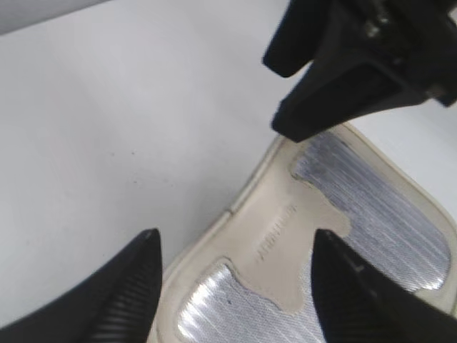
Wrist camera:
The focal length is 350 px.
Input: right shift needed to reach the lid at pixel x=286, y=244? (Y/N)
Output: Y.
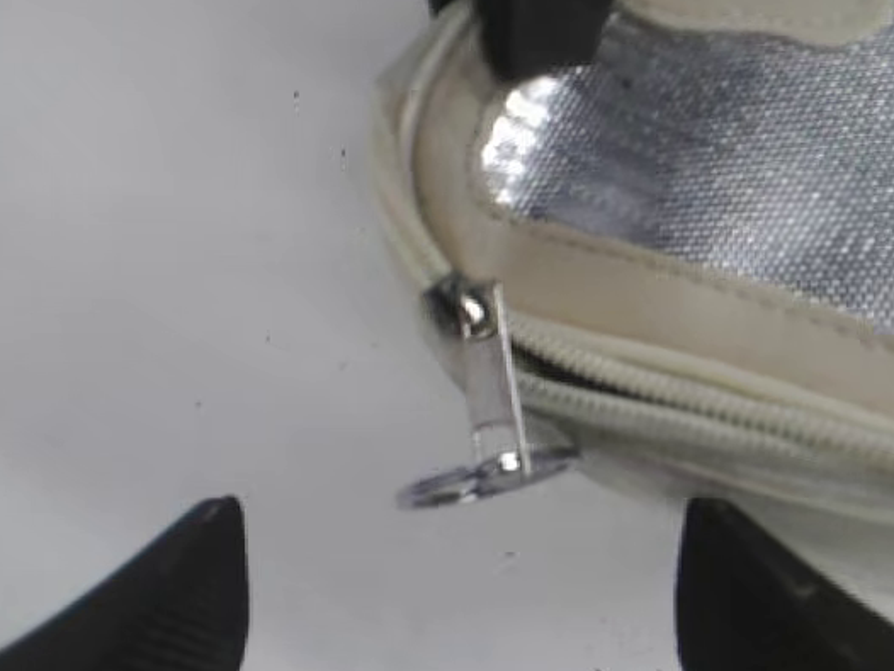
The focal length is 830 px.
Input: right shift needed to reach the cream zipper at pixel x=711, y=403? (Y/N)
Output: Y.
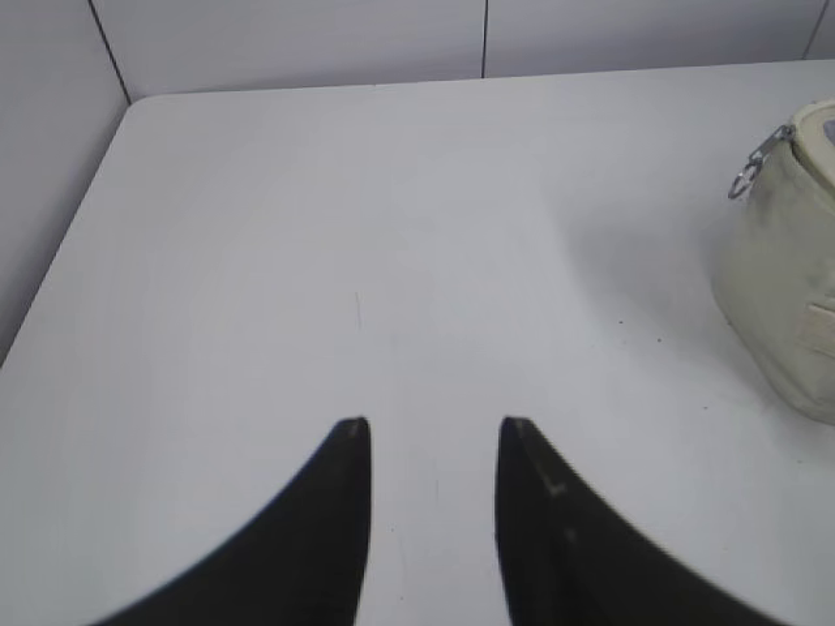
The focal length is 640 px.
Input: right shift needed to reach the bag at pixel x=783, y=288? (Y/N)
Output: Y.
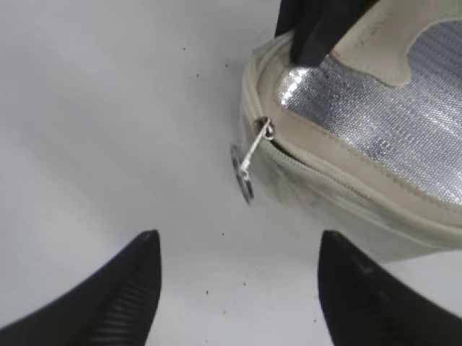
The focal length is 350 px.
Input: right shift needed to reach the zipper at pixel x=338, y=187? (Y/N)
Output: Y.
